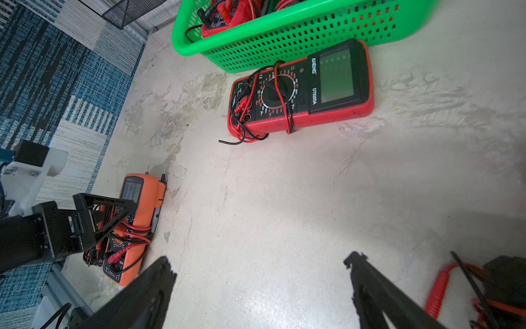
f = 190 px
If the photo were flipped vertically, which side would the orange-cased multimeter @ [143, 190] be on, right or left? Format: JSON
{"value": "left"}
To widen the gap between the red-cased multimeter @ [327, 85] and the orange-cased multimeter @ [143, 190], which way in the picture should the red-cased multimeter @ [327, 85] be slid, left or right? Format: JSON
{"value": "right"}
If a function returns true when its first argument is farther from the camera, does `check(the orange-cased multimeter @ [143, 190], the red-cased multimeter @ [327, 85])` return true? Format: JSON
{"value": "yes"}
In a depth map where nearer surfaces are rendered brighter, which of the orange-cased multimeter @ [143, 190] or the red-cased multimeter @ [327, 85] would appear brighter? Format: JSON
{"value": "the red-cased multimeter"}
